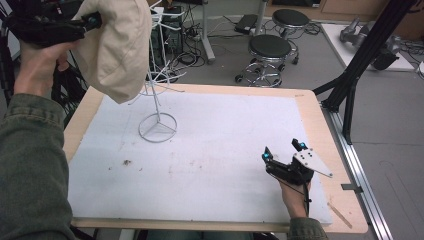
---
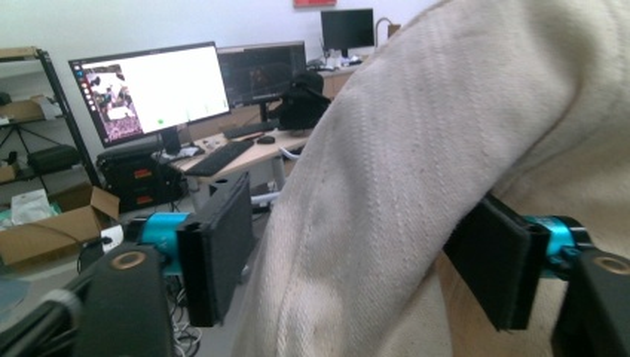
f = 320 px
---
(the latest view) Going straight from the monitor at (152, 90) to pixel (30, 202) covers 1.29 m.
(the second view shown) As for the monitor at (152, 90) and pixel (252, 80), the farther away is pixel (252, 80).
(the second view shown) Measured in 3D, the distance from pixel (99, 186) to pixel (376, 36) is 2.91 m.
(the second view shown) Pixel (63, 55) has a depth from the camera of 2.27 m.
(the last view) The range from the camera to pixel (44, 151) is 2.33 m.
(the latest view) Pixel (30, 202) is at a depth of 1.99 m.
